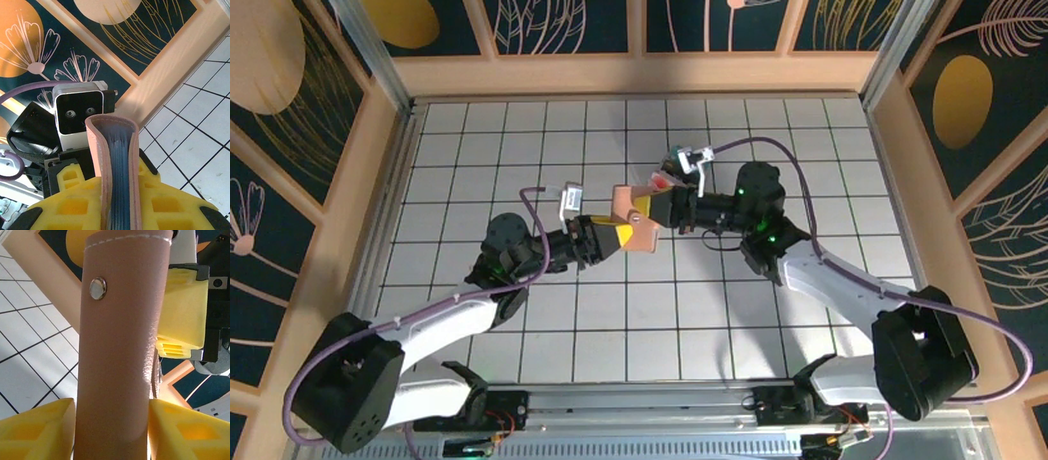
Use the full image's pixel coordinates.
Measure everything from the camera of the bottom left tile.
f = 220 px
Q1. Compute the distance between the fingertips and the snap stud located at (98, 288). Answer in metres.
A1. 0.05

